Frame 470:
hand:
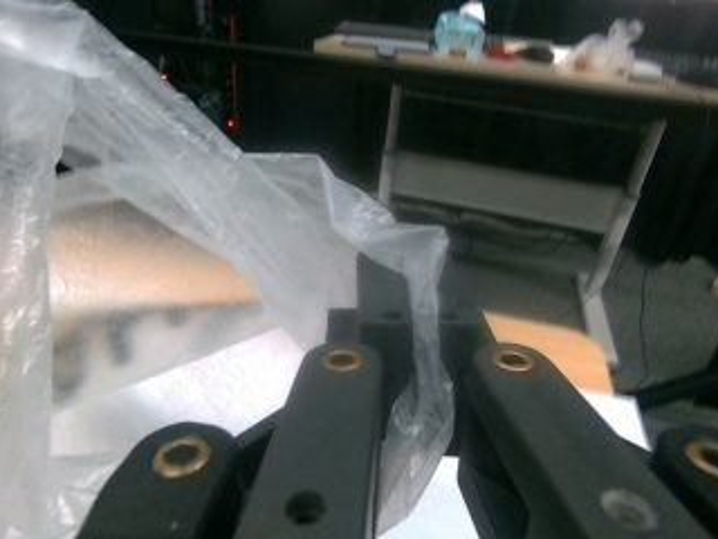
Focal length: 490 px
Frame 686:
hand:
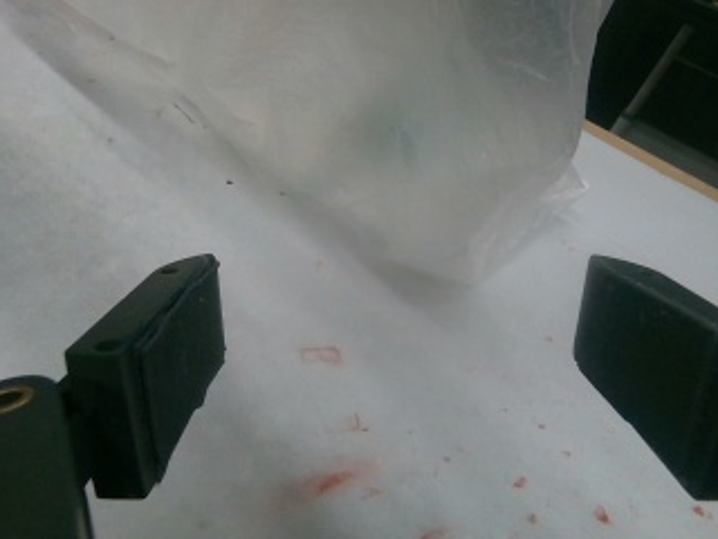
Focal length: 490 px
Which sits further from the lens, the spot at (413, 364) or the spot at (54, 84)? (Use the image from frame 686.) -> The spot at (54, 84).
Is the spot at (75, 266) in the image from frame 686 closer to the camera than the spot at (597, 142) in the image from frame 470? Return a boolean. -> True
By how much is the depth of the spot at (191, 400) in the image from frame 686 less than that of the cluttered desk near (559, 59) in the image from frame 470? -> 1.03m.
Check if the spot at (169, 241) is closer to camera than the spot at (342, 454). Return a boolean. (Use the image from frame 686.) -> False
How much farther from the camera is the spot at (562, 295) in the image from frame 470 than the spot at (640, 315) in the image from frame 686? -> 1.51m.
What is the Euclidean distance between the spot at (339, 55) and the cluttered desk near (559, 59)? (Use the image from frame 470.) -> ~0.52m.
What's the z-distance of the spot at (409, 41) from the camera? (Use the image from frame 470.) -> ~1.13m.
